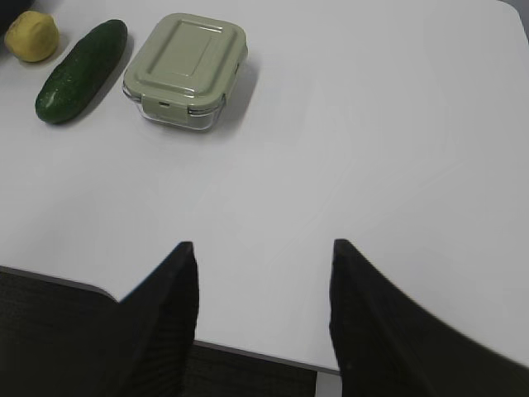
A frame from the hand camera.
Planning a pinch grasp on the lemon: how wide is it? The lemon: about 60 millimeters.
